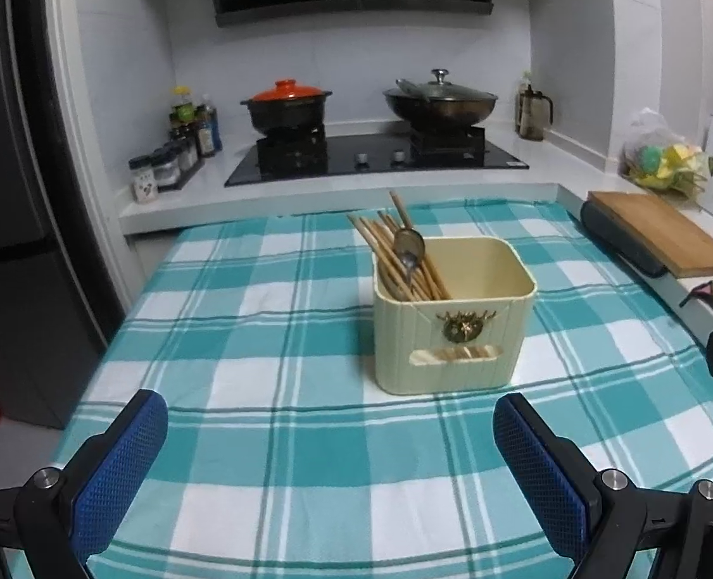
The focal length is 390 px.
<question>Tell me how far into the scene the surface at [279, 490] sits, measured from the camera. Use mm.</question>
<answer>around 318 mm</answer>
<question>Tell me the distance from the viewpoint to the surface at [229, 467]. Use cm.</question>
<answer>around 33.7 cm</answer>
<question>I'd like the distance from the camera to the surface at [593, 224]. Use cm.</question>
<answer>around 66.7 cm</answer>
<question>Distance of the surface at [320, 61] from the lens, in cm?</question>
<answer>around 112.3 cm</answer>
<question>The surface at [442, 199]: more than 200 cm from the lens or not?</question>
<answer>no</answer>
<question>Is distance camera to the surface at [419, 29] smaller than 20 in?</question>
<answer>no</answer>
